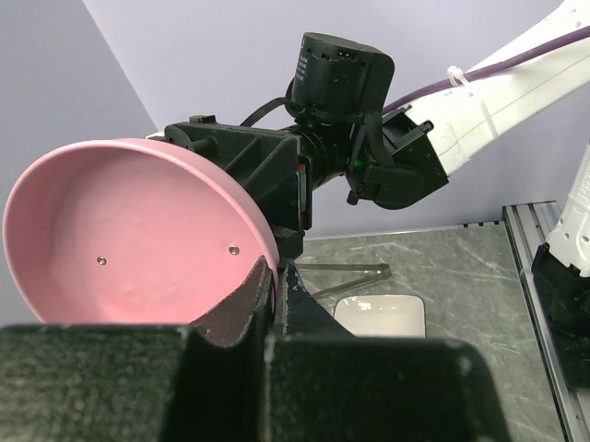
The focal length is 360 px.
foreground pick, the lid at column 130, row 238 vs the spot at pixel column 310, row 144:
lid at column 130, row 238
